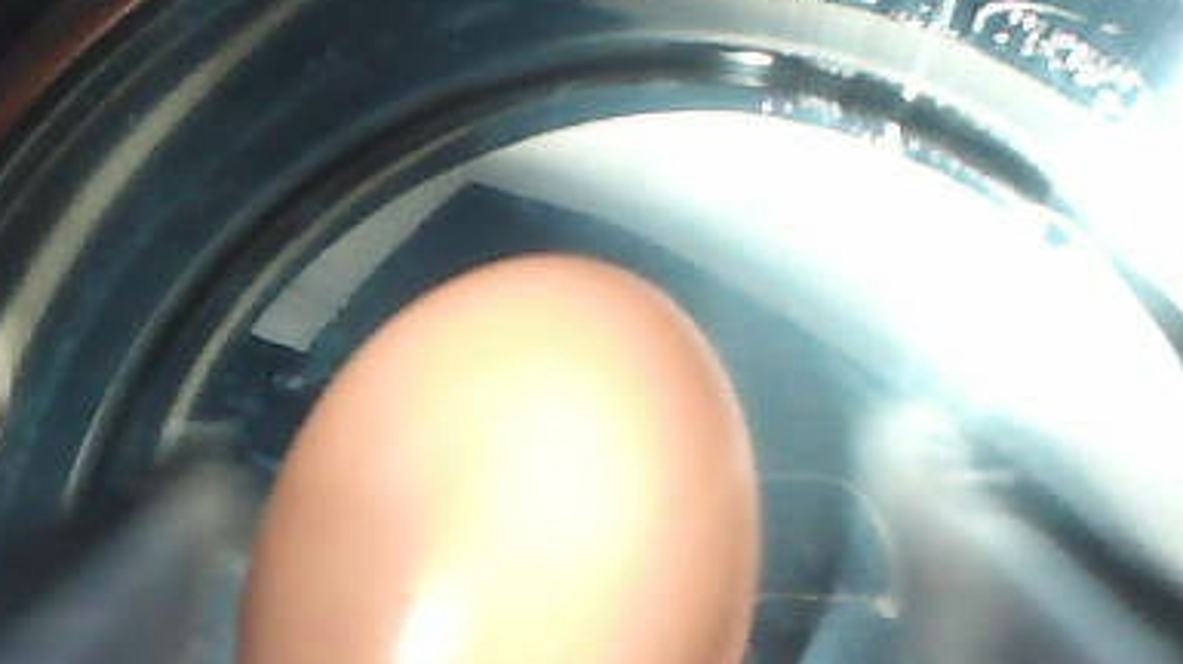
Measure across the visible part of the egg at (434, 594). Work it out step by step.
Actual span ≈ 4.1 cm
Opposite edges: (247, 594), (757, 594)
Span in pixels = 757 − 247 = 510 px
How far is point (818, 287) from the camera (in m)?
0.17
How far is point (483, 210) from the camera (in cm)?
17.0
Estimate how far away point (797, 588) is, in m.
0.16
